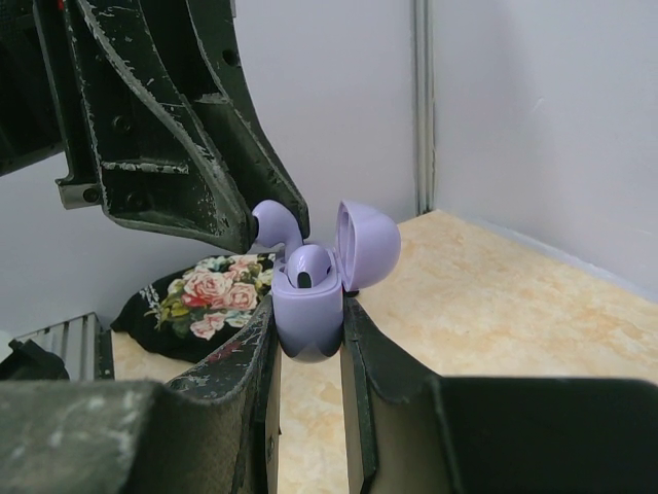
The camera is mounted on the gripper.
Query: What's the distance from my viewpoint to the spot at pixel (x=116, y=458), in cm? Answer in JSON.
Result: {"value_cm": 3.2}
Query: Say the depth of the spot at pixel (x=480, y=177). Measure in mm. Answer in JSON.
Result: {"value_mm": 810}
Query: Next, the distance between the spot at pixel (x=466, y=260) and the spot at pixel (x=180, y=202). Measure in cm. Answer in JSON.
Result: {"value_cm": 64.9}
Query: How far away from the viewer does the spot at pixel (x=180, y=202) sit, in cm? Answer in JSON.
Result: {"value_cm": 14.7}
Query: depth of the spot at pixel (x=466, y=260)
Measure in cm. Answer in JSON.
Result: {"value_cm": 72.1}
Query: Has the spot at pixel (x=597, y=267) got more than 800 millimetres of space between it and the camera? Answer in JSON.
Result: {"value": false}
